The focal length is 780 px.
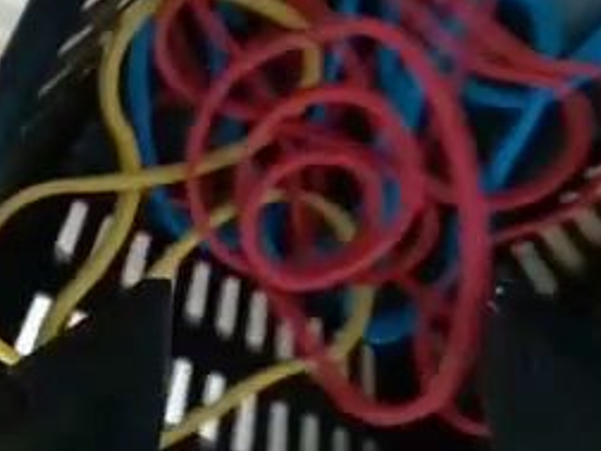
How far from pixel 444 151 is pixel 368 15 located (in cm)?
2.7

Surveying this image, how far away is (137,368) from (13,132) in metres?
0.034

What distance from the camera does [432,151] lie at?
0.460 feet

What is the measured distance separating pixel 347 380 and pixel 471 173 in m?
0.046

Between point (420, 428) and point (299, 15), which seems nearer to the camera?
point (299, 15)

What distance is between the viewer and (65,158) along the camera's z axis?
0.138 meters

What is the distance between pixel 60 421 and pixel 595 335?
57 mm

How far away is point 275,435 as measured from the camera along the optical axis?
0.144 meters

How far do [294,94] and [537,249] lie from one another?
62mm

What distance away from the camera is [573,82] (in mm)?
139

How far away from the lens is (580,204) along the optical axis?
0.151m

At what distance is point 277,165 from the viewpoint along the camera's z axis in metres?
0.133

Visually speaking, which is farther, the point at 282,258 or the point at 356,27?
the point at 282,258

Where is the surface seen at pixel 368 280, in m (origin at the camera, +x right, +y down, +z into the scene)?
(0.013, 0.011, 0.154)

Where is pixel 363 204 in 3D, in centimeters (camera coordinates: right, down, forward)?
(1.1, -0.4, 14.6)

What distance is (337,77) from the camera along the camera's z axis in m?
0.130

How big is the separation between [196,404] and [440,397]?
1.77 inches

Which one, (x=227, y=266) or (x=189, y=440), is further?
(x=227, y=266)

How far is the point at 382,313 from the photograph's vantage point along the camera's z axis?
0.166 meters

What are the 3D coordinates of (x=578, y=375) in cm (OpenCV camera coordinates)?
(2.7, 1.5, 7.9)

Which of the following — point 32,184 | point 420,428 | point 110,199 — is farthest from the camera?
point 420,428

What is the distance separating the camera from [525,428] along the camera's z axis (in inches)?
3.57

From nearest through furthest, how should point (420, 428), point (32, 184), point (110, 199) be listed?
point (32, 184) → point (110, 199) → point (420, 428)
